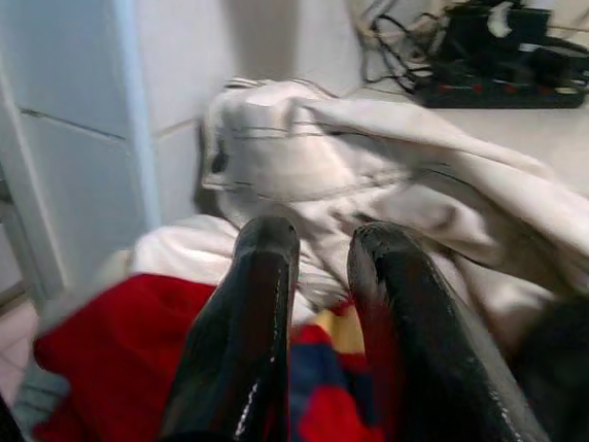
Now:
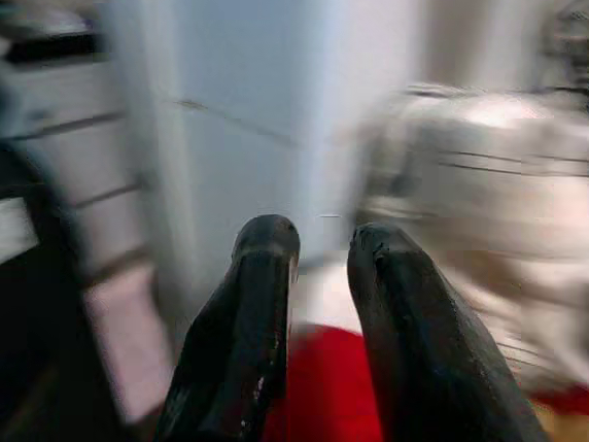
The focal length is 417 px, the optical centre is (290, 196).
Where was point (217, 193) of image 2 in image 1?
[69, 192]
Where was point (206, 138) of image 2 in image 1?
[49, 142]
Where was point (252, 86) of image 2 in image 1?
[77, 90]
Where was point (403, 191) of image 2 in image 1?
[220, 167]
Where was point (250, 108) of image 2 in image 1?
[80, 110]
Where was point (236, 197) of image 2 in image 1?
[86, 193]
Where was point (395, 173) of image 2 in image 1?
[214, 153]
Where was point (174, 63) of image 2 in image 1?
[5, 75]
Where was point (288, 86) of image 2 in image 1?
[105, 87]
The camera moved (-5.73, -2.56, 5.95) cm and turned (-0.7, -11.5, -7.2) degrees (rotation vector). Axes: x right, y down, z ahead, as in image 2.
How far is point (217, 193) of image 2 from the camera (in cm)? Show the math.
In image 1: (69, 192)
Lens distortion: small
With the camera's turn undone = (69, 192) rotated by (0.7, 11.5, 7.2) degrees = (169, 167)
Shift in x = 169 - 217 = -48 px
Pixels from centre = 169 - 290 = -121 px
Depth = (focal length · move right - pixels from centre · move ahead) / shift = (417 · (-5.73) - (-121) · 5.95) / (-48) = (-2389.41 - (-719.95)) / (-48) = -1669.46 / (-48) = 34.8 cm
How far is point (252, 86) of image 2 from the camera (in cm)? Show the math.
In image 1: (77, 90)
Lens distortion: small
With the camera's turn undone = (77, 90) rotated by (0.7, 11.5, 7.2) degrees = (187, 73)
Shift in x = 187 - 252 = -65 px
Pixels from centre = 187 - 290 = -103 px
Depth = (focal length · move right - pixels from centre · move ahead) / shift = (417 · (-5.73) - (-103) · 5.95) / (-65) = (-2389.41 - (-612.85)) / (-65) = -1776.56 / (-65) = 27.3 cm
